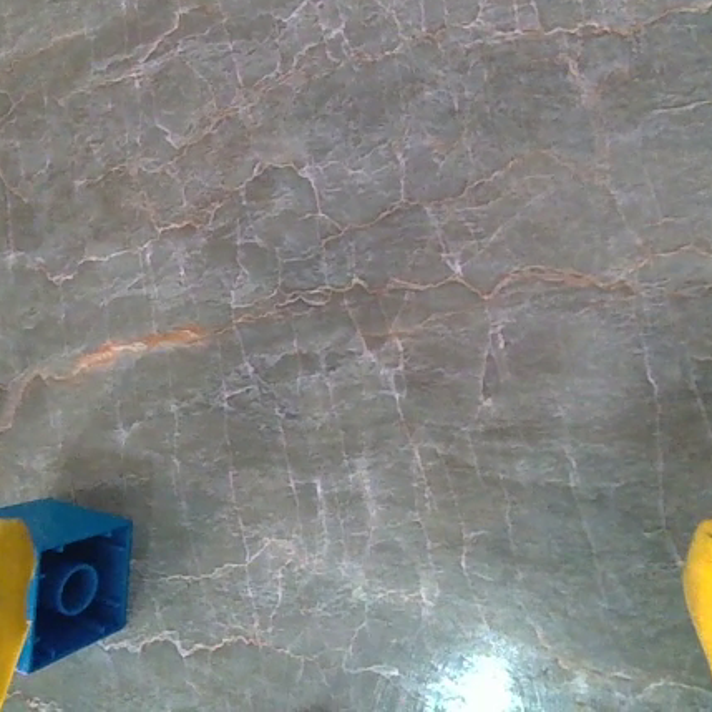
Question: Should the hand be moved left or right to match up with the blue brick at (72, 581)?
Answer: Left.

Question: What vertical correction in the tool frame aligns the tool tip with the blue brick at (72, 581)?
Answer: Down by 7.1 cm.

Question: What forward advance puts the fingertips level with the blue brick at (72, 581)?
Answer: Approx. 5.7 cm.

